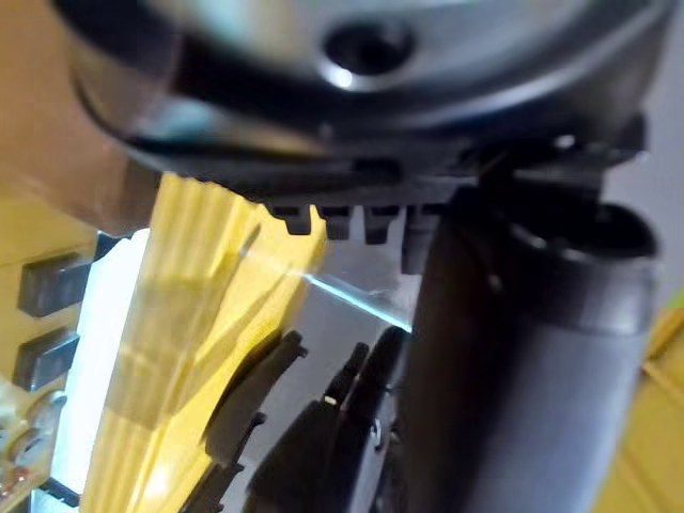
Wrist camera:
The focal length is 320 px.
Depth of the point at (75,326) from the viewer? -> 35.3 inches
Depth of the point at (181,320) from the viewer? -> 8.3 inches
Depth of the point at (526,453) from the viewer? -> 1.9 inches
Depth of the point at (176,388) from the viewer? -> 9.0 inches
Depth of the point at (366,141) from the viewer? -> 2.1 inches
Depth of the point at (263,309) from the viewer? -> 12.0 inches
